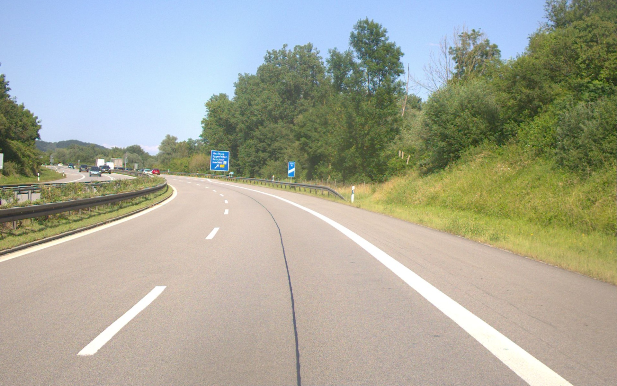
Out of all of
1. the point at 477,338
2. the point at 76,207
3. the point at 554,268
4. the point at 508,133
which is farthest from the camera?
the point at 508,133

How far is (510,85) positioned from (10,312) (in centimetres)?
4669

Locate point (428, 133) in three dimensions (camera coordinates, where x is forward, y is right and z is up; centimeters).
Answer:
(6517, 723, 326)

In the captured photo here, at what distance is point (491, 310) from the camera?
40.8 ft

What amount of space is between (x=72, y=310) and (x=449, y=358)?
16.6ft

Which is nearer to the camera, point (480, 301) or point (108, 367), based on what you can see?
point (108, 367)

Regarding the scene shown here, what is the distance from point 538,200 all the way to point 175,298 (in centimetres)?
2680

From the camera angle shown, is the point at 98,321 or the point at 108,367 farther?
the point at 98,321

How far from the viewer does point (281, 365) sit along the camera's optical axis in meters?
8.83

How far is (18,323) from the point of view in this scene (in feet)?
37.8

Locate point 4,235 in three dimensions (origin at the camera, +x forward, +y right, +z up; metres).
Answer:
(23.70, -6.49, -0.98)

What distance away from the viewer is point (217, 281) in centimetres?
1595

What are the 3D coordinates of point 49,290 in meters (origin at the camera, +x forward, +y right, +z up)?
(14.70, -3.42, -1.34)

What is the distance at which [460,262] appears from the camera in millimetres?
19109

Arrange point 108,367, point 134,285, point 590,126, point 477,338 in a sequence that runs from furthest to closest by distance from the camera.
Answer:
1. point 590,126
2. point 134,285
3. point 477,338
4. point 108,367

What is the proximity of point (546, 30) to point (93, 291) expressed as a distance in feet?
150

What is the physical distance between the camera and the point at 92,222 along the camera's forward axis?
32214 mm

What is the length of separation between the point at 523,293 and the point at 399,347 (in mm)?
4780

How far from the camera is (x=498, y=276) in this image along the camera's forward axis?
54.5 ft

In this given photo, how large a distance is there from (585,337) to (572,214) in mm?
23536

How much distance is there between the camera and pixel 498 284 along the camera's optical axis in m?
15.4

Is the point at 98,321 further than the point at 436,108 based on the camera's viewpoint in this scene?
No

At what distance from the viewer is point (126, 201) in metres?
46.6
